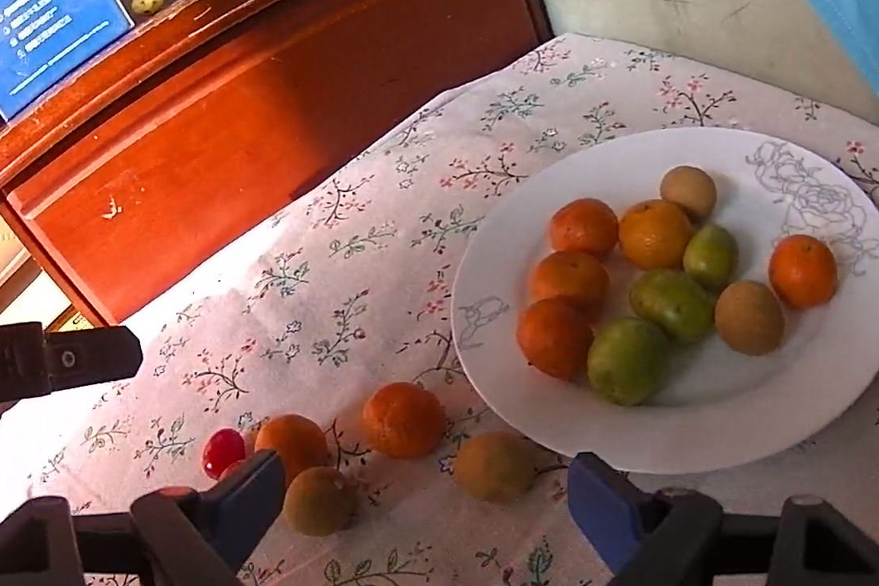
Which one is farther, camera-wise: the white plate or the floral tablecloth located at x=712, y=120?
the floral tablecloth
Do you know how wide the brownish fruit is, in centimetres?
roughly 3.0 cm
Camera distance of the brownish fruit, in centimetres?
roughly 20.5 cm
